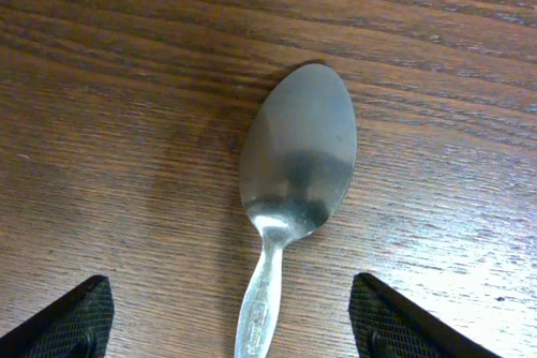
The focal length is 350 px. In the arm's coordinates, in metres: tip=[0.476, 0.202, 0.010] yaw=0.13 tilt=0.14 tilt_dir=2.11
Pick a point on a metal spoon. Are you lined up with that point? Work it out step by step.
Metal spoon: at (298, 159)
Where the gripper would land: (233, 257)
Offset right in the image ≈ 0.017 m
Offset up in the image ≈ 0.036 m
Image right, in the arm's axes = (cos(yaw), sin(yaw)) = (cos(0.13), sin(0.13)) = (0.992, 0.130)
Image up, in the arm's axes = (-sin(yaw), cos(yaw)) = (-0.130, 0.992)
Move = offset right × image right + offset up × image up = 0.017 × (0.992, 0.130) + 0.036 × (-0.130, 0.992) = (0.012, 0.038) m
New position = tip + move = (0.476, 0.202) + (0.012, 0.038) = (0.488, 0.240) m
Distance to move = √(0.012² + 0.038²) = 0.040 m
Lined up (within 0.02 m)? 0.040 ≥ 0.02, so no
